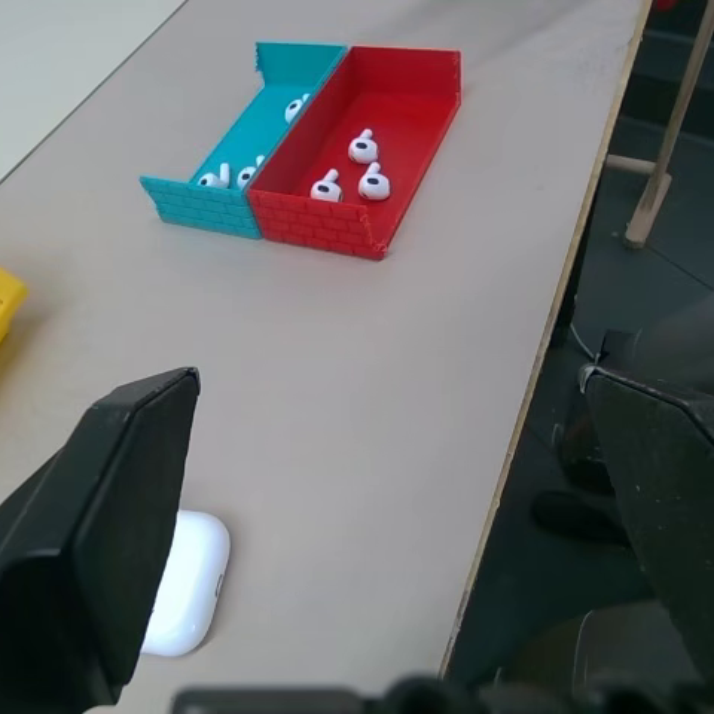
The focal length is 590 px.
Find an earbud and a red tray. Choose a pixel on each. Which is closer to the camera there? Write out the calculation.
Earbud: pixel (374, 185), depth ~ 31.3 cm
Red tray: pixel (393, 92), depth ~ 37.9 cm
Compare the depths: 31.3 < 37.9
Closer to the camera: earbud
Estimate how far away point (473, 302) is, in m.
0.27
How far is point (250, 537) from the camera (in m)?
0.23
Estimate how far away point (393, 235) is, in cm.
30.6
